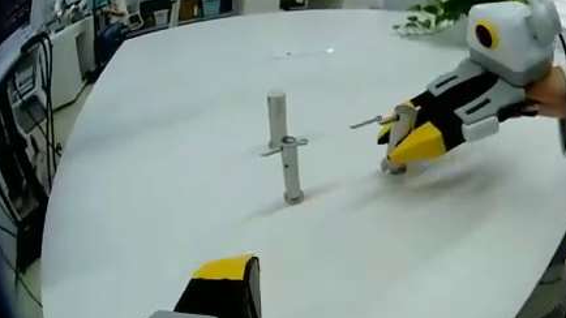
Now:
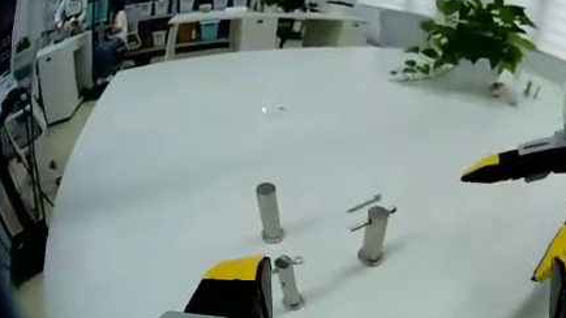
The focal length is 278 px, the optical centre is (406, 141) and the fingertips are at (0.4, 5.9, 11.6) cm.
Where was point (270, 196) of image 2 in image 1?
[279, 102]
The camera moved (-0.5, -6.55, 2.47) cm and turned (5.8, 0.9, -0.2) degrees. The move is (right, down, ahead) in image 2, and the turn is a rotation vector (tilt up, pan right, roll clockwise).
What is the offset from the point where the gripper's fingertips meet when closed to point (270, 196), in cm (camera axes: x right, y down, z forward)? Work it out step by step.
Match in image 1: (279, 102)
Lens distortion: too large to triangulate
Depth ≈ 22.7 cm
Right of the camera ≈ -12.3 cm
Down from the camera ≈ 5.0 cm
From the fingertips = (right, down, depth) − fingertips = (-12.3, 5.0, 22.7) − (0.4, 5.9, 11.6) = (-12.7, -0.9, 11.1) cm
Between the fingers? no
